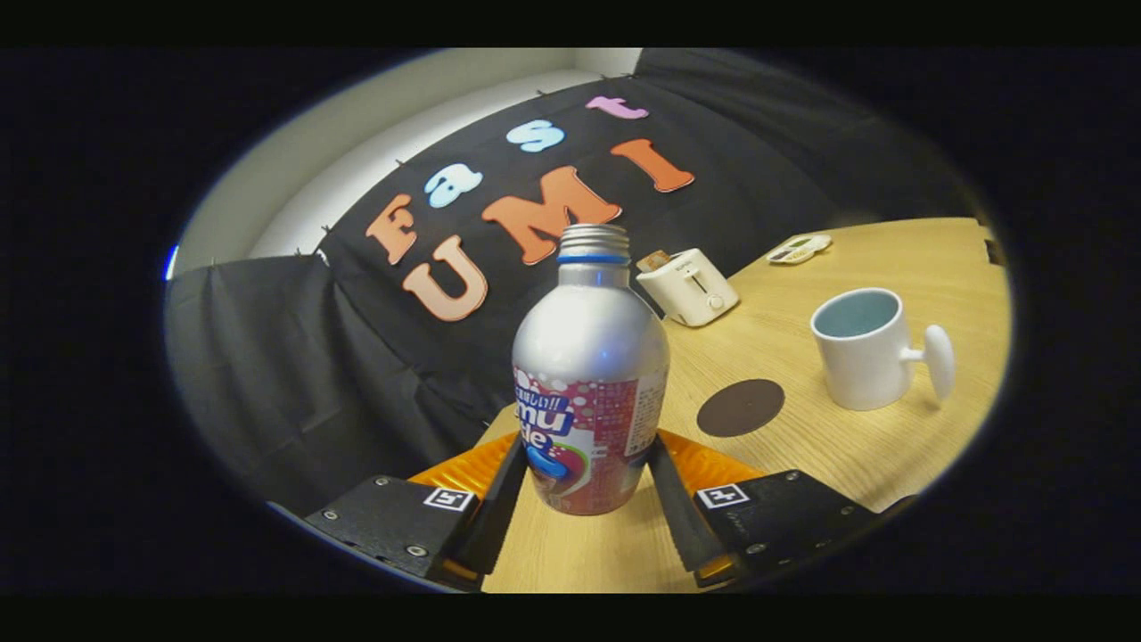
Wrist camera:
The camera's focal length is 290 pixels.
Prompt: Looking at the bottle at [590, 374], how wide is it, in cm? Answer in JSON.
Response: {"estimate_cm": 5.8}

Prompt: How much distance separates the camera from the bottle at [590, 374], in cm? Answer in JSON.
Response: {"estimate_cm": 9.4}

